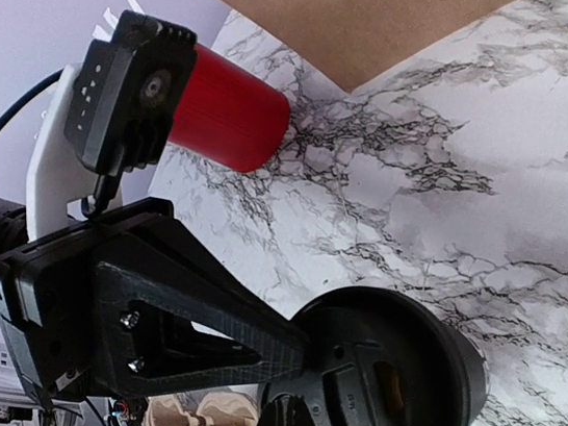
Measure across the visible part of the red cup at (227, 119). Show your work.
Actual size: about 9.7 cm
Opposite edges: (210, 159), (248, 73)
Size in pixels = sqrt((248 - 210)^2 + (159 - 73)^2) = 94 px
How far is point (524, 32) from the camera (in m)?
0.196
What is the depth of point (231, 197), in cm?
41.1
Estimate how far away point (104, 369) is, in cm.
12.7
